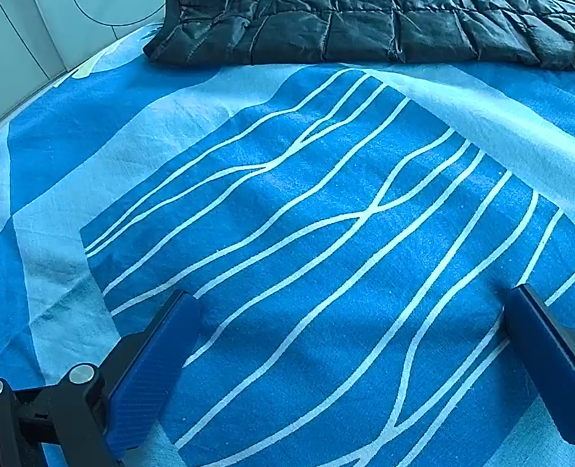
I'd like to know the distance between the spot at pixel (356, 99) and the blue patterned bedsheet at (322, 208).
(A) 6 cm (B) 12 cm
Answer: A
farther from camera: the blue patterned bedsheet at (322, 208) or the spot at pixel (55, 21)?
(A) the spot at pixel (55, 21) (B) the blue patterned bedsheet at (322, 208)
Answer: A
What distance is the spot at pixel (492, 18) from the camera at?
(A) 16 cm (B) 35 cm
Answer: A
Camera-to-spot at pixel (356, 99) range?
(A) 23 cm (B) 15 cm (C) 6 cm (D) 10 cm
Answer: B
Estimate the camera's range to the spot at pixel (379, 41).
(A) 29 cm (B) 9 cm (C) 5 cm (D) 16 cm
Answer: D
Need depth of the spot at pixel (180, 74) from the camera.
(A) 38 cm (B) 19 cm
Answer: B
